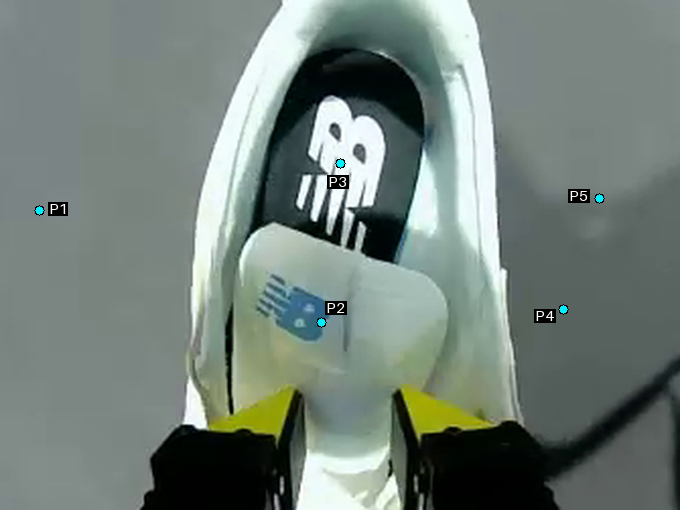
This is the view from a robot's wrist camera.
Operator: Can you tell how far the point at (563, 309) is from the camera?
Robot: 19.3cm
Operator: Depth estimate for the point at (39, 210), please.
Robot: 21.1cm
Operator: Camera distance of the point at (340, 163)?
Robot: 16.0cm
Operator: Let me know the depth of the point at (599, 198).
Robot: 19.1cm
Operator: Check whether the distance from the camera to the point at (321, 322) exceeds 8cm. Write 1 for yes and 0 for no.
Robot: 1
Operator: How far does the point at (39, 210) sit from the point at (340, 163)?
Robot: 18.6cm
